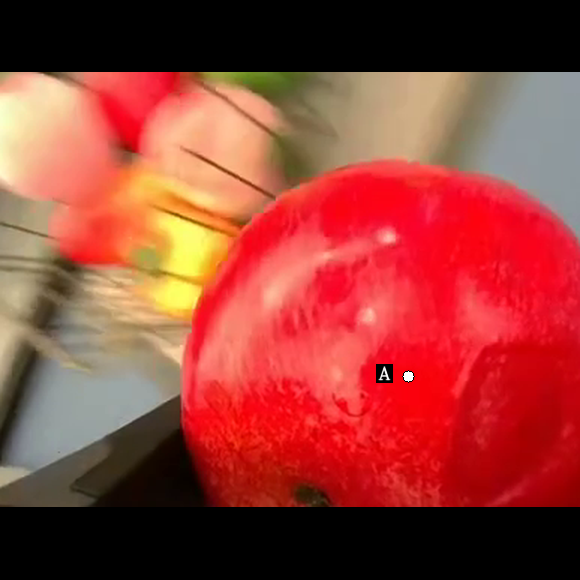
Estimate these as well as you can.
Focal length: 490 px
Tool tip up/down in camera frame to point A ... Up.
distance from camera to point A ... 0.06 m.
